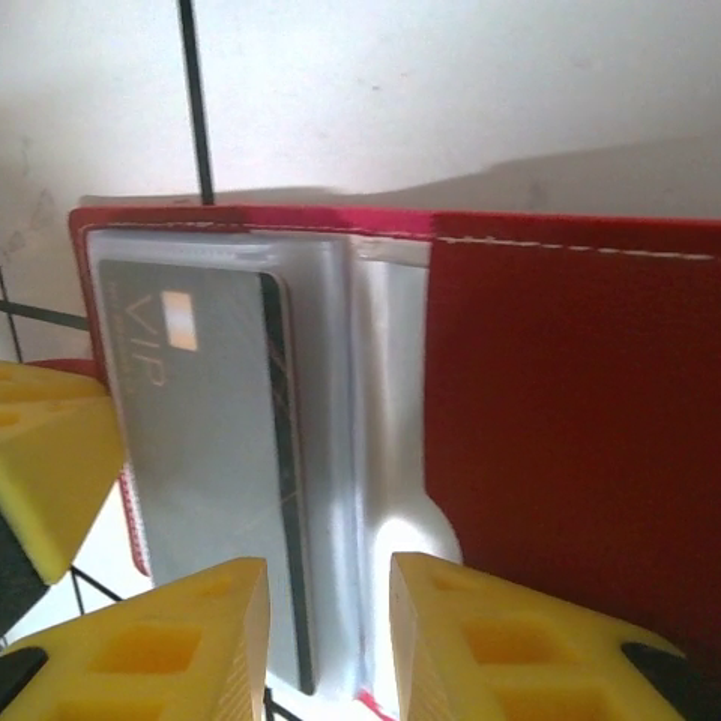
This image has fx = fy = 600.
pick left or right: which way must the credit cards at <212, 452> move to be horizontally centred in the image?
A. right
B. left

A

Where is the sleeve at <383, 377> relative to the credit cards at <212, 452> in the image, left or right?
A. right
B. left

A

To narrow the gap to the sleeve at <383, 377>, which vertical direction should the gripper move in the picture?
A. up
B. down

A

